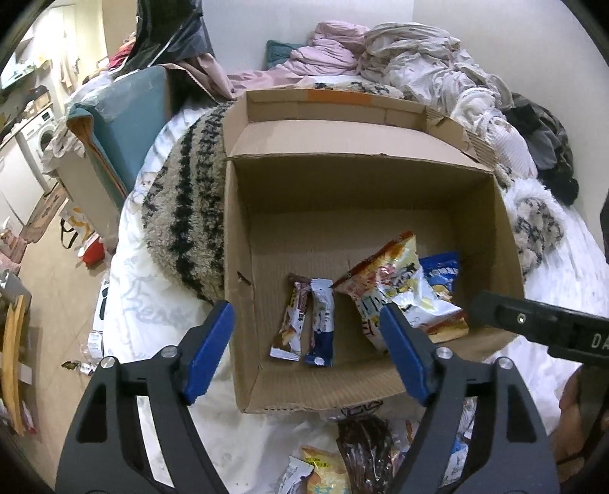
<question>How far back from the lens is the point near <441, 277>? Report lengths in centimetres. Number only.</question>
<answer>21.8</answer>
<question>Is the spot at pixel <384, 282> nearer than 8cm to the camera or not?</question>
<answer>no</answer>
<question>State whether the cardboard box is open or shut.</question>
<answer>Open</answer>
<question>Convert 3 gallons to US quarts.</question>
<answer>12 quarts</answer>
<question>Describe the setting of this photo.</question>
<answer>It is a cluttered room in a home, with bedding and clothes piled up.</answer>
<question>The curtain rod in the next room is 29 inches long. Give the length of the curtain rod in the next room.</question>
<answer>The curtain rod is 29 inches long.</answer>
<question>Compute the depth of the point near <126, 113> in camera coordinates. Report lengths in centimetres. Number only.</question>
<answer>32.0</answer>
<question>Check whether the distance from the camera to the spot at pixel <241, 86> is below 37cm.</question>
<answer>no</answer>
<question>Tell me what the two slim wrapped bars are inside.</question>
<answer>The two slim wrapped bars are inside the cardboard box.</answer>
